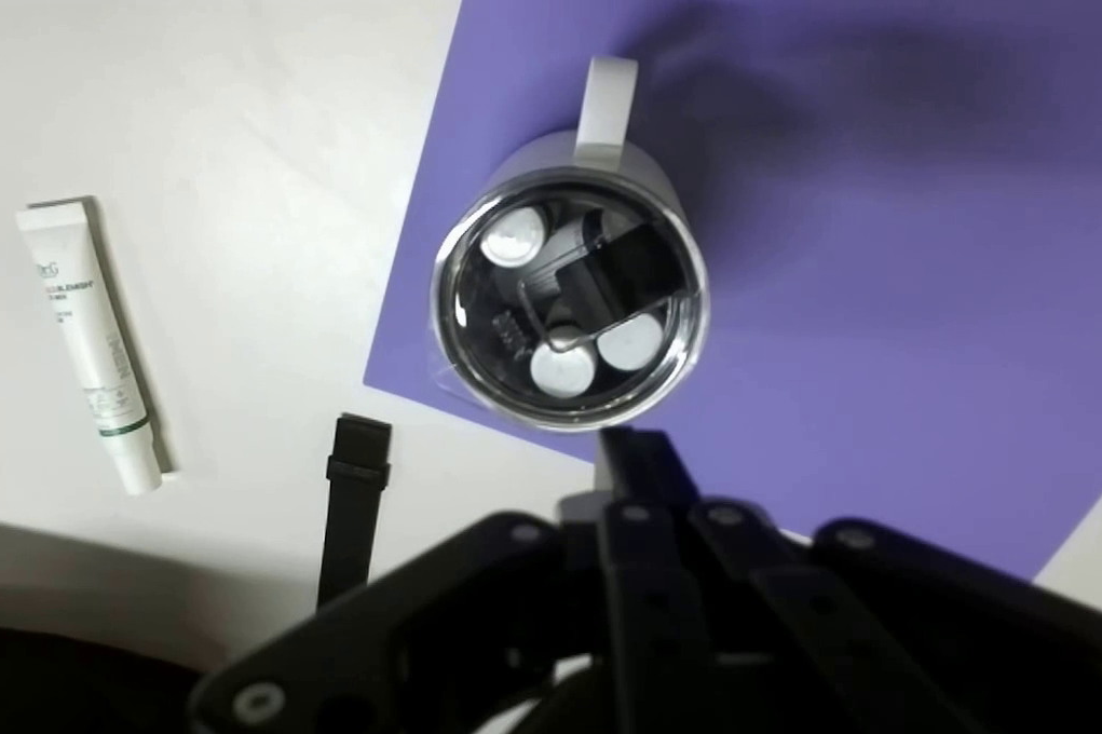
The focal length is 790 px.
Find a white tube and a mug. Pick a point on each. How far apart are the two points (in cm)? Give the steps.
White tube: at (55, 230), depth ≈ 35.3 cm
Mug: at (569, 303), depth ≈ 24.9 cm
Gap in the image plane ≈ 22.4 cm
Depth gap = 35.3 - 24.9 = 10.4 cm
Straight-line distance = sqrt(gap in the image plane^2 + depth gap^2) = sqrt(22.4^2 + 10.4^2) = 24.7 cm
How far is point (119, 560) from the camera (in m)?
0.444
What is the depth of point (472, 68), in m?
0.309
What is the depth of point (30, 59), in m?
0.330
